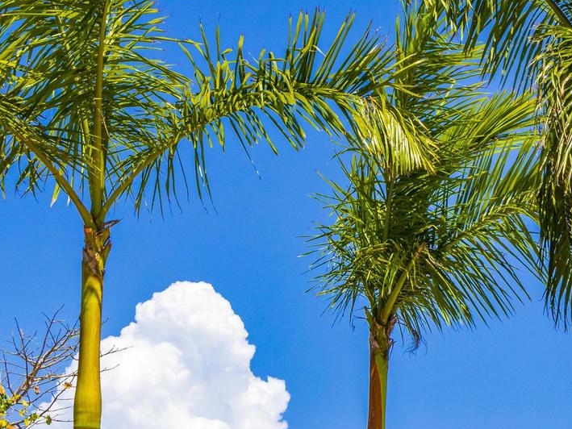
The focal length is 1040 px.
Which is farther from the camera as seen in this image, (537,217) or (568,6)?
(537,217)

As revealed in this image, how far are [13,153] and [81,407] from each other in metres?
2.11

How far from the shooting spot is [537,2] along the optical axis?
7487mm

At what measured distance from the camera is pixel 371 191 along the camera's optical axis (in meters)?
10.5

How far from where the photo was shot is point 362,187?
411 inches

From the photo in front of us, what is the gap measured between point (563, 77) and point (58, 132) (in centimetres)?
368

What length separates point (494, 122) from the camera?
10.1m

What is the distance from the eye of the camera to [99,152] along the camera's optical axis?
7.81m

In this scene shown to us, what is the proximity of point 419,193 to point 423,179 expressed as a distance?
15 cm

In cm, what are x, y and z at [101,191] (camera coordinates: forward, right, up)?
(779, -136, 17)

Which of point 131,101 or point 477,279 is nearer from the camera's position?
point 131,101

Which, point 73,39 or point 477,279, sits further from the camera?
point 477,279

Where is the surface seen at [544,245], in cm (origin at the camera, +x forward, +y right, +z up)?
(752, 189, -23)

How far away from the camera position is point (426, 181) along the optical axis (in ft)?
33.4

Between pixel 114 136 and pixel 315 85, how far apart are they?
5.44ft

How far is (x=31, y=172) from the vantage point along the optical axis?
8.24m

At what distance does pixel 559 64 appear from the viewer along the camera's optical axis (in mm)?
6871

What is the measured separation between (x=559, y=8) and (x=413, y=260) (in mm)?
3471

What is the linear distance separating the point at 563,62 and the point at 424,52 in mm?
3748

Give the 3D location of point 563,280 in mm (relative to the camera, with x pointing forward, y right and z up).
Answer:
(7890, 2127, -507)

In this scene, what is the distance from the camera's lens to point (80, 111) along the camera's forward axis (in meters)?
7.87
